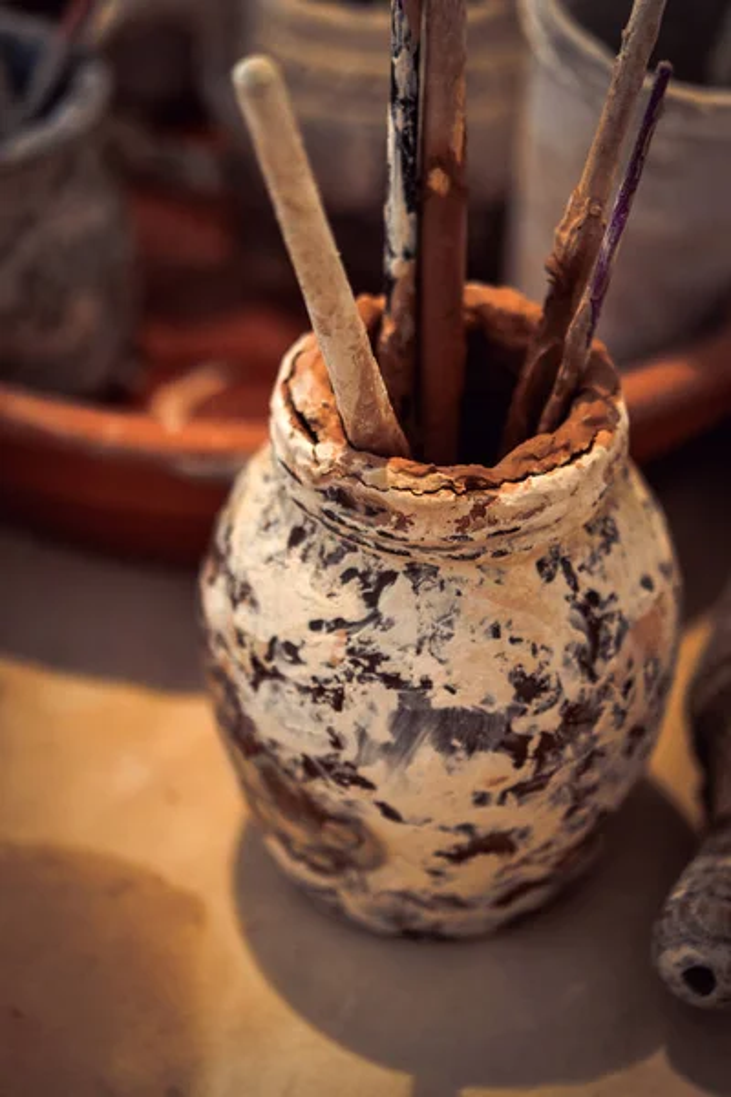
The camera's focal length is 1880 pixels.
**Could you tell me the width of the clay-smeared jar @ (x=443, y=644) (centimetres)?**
9.9 cm

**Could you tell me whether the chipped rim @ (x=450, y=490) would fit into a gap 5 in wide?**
yes

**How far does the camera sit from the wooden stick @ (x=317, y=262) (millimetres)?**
348 mm

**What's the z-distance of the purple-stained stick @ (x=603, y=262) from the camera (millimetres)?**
378 mm

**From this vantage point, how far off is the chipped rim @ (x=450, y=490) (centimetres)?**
37.7 cm

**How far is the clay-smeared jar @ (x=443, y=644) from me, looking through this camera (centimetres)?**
39.4 cm

